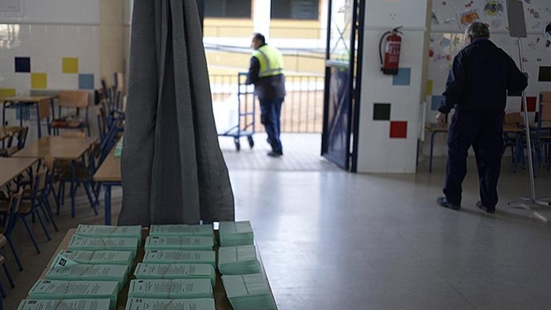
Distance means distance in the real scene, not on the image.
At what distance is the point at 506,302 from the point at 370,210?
8.02 feet

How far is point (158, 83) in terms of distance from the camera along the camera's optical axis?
3229 mm

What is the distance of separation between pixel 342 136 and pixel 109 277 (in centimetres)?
676

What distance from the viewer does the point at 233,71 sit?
74.1 ft

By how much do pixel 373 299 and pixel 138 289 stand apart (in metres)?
2.57

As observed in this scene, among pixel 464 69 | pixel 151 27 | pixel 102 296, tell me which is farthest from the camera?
pixel 464 69

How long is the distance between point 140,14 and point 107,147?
402 cm

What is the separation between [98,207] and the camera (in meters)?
6.85

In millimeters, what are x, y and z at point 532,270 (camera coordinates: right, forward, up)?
(1912, 5460, -858)

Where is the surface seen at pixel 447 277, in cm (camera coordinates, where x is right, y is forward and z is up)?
(124, 524, -88)

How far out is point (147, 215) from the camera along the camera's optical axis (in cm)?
331

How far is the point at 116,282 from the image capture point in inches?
97.8

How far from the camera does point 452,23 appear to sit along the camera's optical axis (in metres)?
9.83

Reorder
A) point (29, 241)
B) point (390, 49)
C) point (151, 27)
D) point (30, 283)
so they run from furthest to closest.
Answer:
point (390, 49), point (29, 241), point (30, 283), point (151, 27)

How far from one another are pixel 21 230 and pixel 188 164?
3.40 meters

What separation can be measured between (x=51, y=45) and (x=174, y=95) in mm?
6457

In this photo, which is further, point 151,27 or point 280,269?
point 280,269

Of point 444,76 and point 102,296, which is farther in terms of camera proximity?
point 444,76

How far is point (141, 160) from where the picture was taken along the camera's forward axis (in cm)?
325

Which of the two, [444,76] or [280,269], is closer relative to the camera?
[280,269]

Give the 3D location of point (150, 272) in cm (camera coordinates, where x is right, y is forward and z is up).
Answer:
(-46, 262, -43)

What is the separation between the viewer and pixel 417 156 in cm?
915

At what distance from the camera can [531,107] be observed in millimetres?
10214
